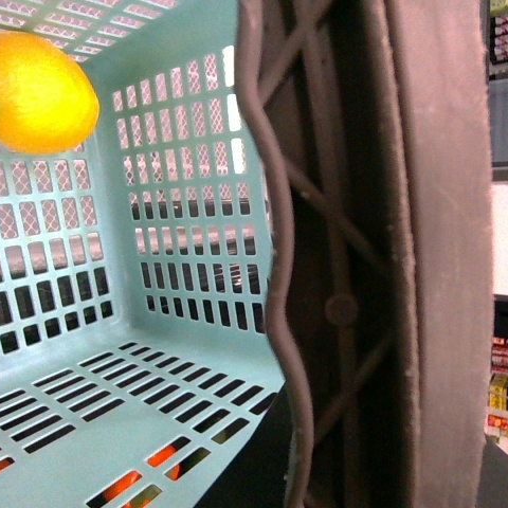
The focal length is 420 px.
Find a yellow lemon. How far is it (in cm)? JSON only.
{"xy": [33, 89], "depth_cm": 22.6}
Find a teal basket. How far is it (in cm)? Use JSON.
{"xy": [177, 350], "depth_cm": 31.2}
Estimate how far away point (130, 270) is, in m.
0.337
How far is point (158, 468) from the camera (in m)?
0.208
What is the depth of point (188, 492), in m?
0.191
